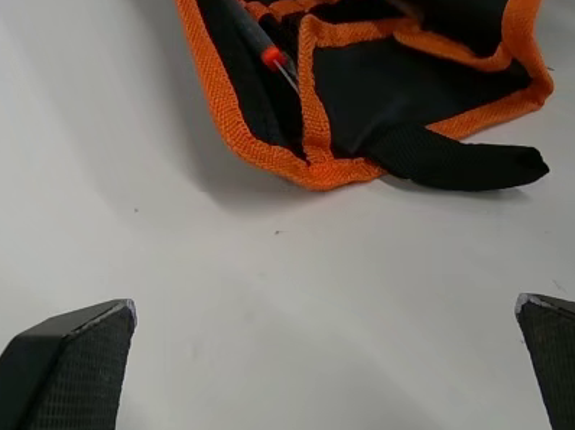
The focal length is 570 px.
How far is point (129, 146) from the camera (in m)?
0.195
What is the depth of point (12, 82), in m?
0.212
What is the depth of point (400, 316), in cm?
15.8
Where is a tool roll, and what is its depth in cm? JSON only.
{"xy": [415, 59], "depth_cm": 22.3}
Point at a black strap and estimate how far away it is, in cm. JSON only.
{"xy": [421, 156], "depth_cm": 19.2}
